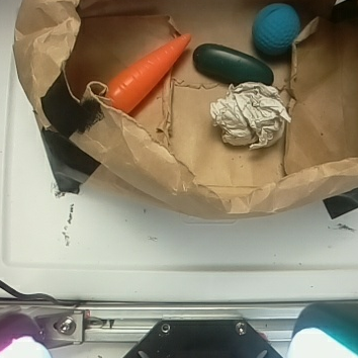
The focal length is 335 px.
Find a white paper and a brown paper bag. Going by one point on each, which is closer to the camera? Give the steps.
White paper: at (252, 114), depth ≈ 25.5 cm
Brown paper bag: at (154, 163), depth ≈ 16.2 cm
Depths: 16.2 < 25.5
Closer to the camera: brown paper bag
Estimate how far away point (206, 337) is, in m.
0.27
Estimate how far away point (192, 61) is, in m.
0.29
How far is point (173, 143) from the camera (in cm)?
28.8
